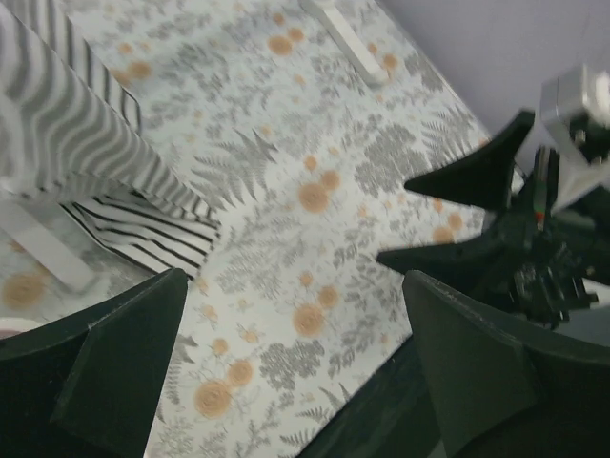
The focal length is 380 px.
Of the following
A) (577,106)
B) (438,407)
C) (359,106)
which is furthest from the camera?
(359,106)

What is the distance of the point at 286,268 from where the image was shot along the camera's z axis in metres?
0.506

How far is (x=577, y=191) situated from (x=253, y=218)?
1.210 feet

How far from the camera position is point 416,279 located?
0.136 m

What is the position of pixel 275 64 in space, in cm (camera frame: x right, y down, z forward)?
(-3.5, -27.4, 60.7)

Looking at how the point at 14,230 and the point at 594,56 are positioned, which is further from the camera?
the point at 594,56

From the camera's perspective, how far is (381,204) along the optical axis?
0.583 metres

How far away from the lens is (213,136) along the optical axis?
0.534 meters

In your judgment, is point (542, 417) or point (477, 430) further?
point (477, 430)

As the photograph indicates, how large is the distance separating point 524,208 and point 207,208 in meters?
0.367

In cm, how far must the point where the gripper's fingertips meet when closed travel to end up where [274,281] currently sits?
35.1

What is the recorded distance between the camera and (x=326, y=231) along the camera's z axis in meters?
0.540

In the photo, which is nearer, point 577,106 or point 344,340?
point 577,106

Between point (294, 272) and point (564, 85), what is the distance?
14.28 inches

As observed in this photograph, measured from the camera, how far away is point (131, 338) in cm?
10.2

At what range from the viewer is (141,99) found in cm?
51.9

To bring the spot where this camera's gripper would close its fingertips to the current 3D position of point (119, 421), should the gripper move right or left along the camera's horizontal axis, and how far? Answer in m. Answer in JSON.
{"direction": "left", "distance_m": 0.045}

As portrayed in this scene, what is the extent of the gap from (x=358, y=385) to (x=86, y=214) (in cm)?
40.5

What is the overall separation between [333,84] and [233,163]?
23.5 cm

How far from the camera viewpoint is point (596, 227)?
0.248 meters

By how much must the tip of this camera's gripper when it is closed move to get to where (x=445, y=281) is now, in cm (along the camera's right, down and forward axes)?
(11.4, 2.0, 13.5)

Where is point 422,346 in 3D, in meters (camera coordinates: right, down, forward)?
(0.043, 0.039, 0.128)

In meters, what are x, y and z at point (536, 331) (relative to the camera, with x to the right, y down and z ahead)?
(0.055, 0.023, 0.086)

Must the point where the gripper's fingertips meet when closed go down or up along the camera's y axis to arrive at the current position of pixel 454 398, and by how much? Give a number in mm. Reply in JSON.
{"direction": "down", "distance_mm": 28}

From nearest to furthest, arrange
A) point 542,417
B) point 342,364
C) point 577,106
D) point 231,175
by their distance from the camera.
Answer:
point 542,417 < point 577,106 < point 342,364 < point 231,175

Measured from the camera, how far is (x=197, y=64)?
56.4cm

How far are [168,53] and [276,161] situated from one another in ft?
0.756
